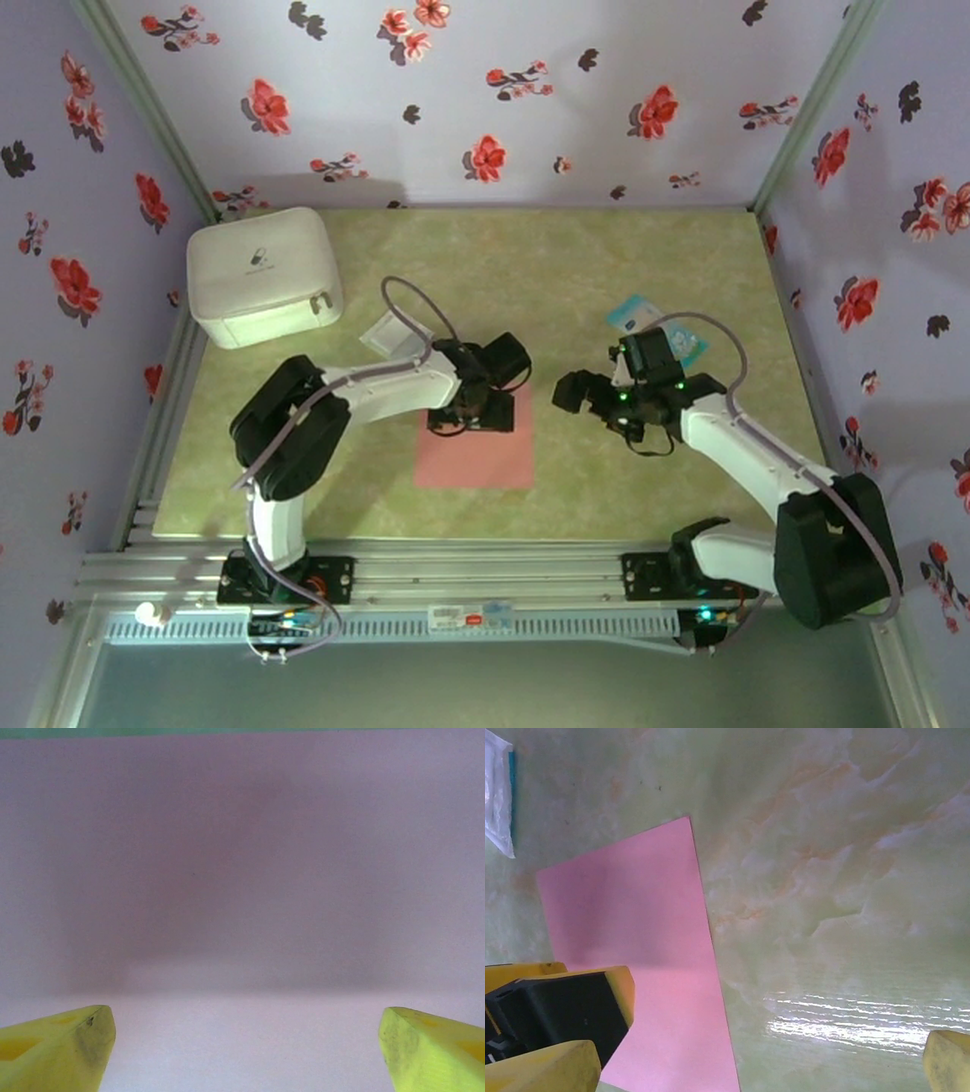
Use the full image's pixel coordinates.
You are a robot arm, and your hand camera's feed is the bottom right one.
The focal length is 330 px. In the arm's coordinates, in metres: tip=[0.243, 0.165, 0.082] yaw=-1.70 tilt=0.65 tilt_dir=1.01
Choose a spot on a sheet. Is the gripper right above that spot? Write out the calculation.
Sheet: pixel (641, 956)
Where the gripper would land: (846, 978)
Error right in the image ≈ -0.145 m
Error up in the image ≈ -0.009 m, ignoring height (the point only appears above the landing spot because of the viewpoint)
Image right, in the arm's axes = (cos(yaw), sin(yaw)) = (cos(-1.70), sin(-1.70)) = (-0.129, -0.992)
Image up, in the arm's axes = (-sin(yaw), cos(yaw)) = (0.992, -0.129)
Move = error right × image right + error up × image up = -0.145 × (-0.129, -0.992) + (-0.009) × (0.992, -0.129) = (0.010, 0.145) m
Target = tip + move = (0.243, 0.165) + (0.010, 0.145) = (0.253, 0.310) m
Distance to move = √(0.010² + 0.145²) = 0.145 m
Lined up (within 0.02 m)? 0.145 ≥ 0.02, so no
